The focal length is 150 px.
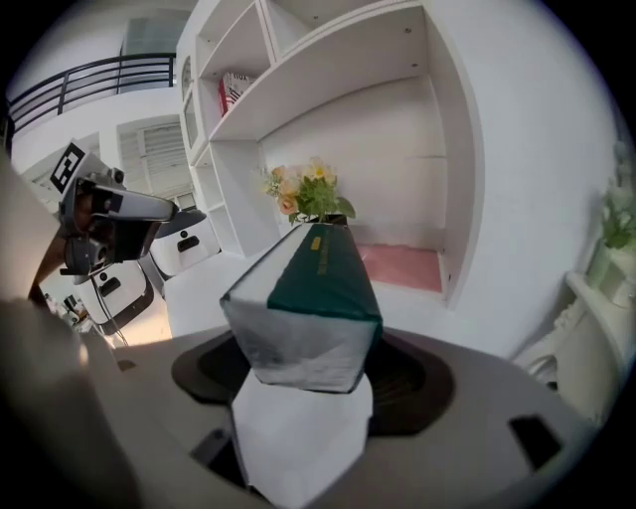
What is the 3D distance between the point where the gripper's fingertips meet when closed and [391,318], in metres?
0.21

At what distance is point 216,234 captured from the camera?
76.3 centimetres

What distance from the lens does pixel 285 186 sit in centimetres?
24.5

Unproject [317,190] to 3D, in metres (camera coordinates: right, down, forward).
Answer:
(0.012, -0.107, 0.241)

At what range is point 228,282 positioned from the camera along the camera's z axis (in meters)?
0.49

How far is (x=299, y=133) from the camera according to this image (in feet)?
1.59

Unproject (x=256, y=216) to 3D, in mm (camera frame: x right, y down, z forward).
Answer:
(-249, -175, 666)

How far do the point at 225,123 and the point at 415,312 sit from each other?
2.385ft

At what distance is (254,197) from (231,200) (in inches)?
4.65

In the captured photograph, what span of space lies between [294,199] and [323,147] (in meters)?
0.35

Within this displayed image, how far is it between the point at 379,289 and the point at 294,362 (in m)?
0.29

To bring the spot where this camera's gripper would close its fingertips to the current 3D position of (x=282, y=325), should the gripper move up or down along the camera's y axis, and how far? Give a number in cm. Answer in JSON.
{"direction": "up", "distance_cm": 2.4}

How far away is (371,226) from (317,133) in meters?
0.38

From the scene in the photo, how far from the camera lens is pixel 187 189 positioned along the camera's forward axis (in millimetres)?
3664

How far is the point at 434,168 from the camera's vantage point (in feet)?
0.99

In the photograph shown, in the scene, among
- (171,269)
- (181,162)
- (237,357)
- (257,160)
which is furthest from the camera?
(181,162)

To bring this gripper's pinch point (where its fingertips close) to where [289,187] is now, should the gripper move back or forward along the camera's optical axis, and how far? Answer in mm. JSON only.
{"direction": "forward", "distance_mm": 134}

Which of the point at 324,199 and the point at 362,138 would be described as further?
the point at 362,138

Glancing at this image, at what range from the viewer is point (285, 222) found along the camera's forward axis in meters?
0.74

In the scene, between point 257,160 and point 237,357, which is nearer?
point 237,357

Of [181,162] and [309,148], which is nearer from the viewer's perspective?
[309,148]

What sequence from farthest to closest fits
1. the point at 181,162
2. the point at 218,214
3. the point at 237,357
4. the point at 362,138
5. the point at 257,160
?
the point at 181,162, the point at 218,214, the point at 257,160, the point at 362,138, the point at 237,357

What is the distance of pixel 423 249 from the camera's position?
39.2 cm

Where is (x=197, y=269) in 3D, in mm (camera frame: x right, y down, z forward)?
(-579, 82, 663)

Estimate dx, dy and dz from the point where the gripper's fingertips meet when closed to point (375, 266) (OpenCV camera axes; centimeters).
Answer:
(17.8, -1.8, 27.2)

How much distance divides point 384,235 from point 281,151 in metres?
0.54

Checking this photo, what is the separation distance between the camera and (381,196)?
0.43 m
